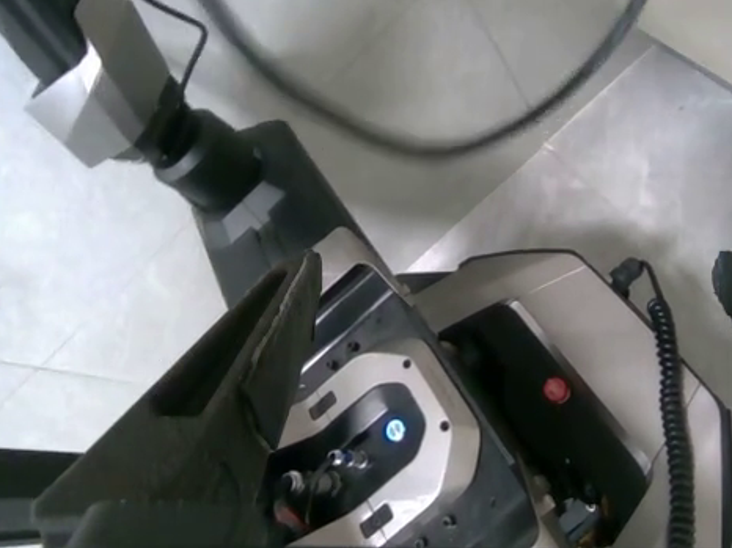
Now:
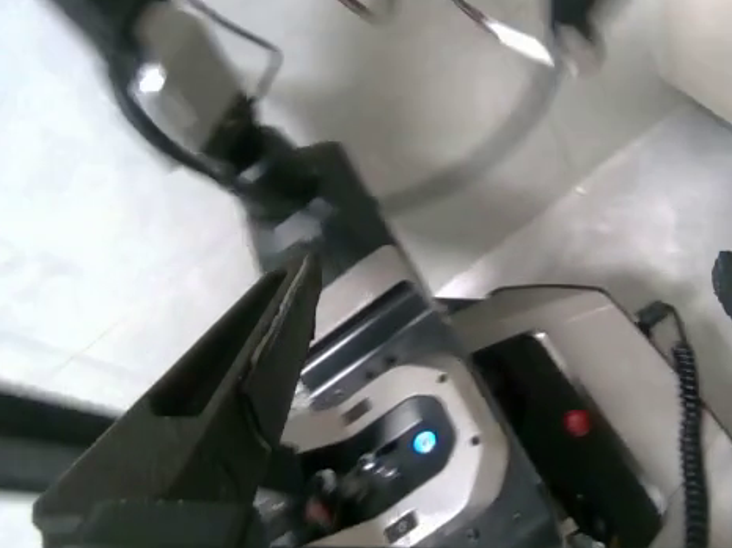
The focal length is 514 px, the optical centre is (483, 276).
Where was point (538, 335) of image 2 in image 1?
[511, 303]
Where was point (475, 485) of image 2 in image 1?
[447, 472]
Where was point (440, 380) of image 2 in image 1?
[404, 366]
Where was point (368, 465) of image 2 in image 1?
[337, 460]
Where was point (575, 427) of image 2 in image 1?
[555, 395]
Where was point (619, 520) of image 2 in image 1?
[604, 485]
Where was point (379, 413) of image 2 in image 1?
[345, 405]
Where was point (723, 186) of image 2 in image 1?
[695, 130]
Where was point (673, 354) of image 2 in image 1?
[649, 312]
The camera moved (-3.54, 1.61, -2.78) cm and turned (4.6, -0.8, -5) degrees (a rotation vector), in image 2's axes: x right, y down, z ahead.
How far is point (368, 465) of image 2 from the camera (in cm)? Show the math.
Match in image 1: (337, 460)
Lens distortion: small
Without the rotation = (337, 460) rotated by (-4.6, 0.8, 5) degrees = (323, 493)
Disparity in x = 323 - 368 = -45 px
Pixels from centre = 323 - 483 = -160 px
Depth = (focal length · move right - pixels from centre · move ahead) / disparity = (514 · (-3.54) - (-160) · (-2.78)) / (-45) = (-1819.56 - 444.8) / (-45) = -2264.36 / (-45) = 50.3 cm
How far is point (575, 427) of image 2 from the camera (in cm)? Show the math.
Match in image 1: (555, 395)
Lens distortion: small
Without the rotation = (555, 395) rotated by (-4.6, 0.8, 5) degrees = (551, 446)
Disparity in x = 551 - 575 = -24 px
Pixels from centre = 551 - 483 = 68 px
Depth = (focal length · move right - pixels from centre · move ahead) / disparity = (514 · (-3.54) - 68 · (-2.78)) / (-24) = (-1819.56 - (-189.04)) / (-24) = -1630.52 / (-24) = 67.9 cm
